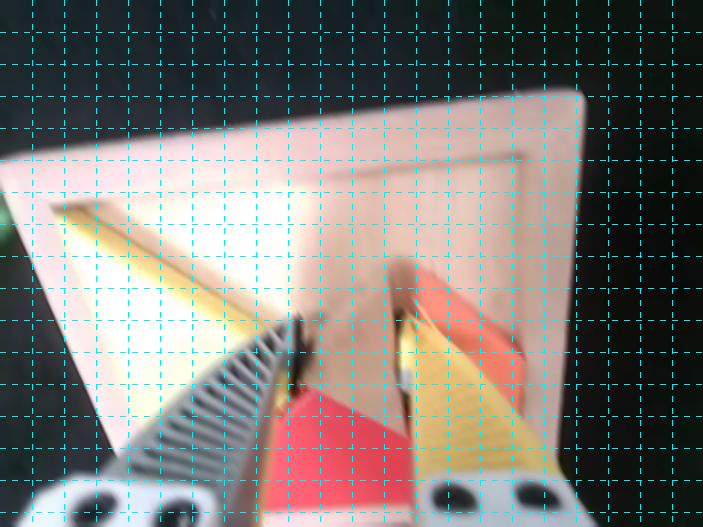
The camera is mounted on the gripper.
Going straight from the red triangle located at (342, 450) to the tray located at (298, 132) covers 9.3 centimetres.
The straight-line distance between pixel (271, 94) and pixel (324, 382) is 7.0 centimetres.
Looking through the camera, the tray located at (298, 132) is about 11.5 centimetres away.
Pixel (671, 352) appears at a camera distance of 14.1 centimetres.
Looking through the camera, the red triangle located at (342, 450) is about 14.8 centimetres away.
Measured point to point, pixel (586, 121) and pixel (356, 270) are 6.5 centimetres apart.
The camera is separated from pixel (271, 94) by 11.2 centimetres.
